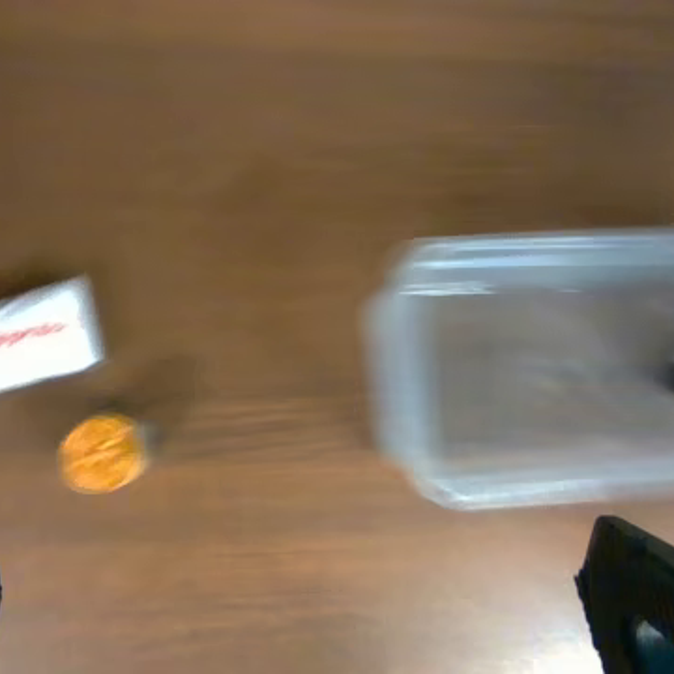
Q: By how much should the gripper move forward to bring its tips level with the container at pixel (528, 326)?
Options: 300 mm | 631 mm | 1325 mm | 2783 mm
A: 300 mm
Q: Is the target, the container at pixel (528, 326), left or right of where the fingers are?
Options: right | left
A: right
